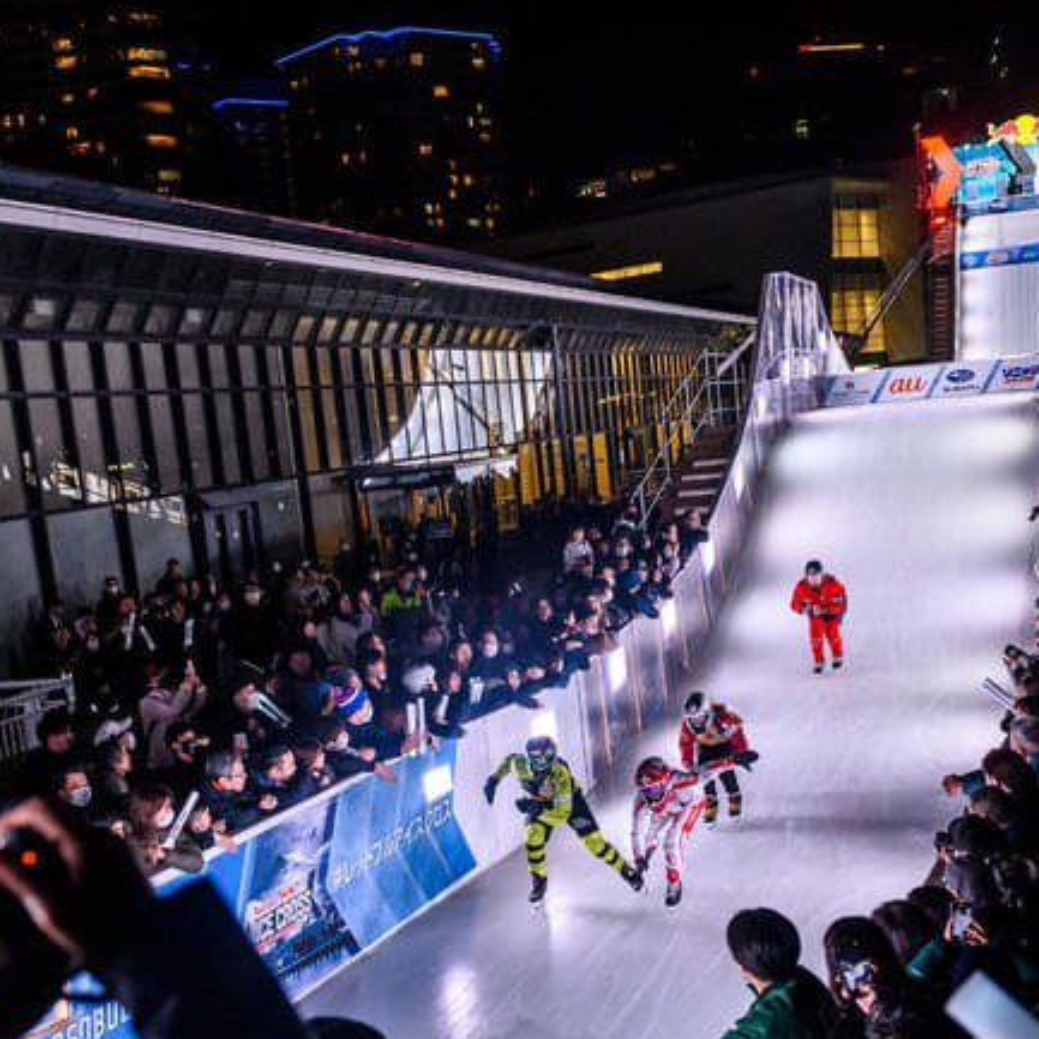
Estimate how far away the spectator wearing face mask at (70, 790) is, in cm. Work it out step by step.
Endpoints: (74, 760), (74, 818)
True size ≈ 32.6 cm
Size in the image = 818 - 760 = 58 px
Focal length ≈ 1300 px
Distance = focal length * true size / size in the image = 1300 * 32.6 / 58 = 730.7 cm
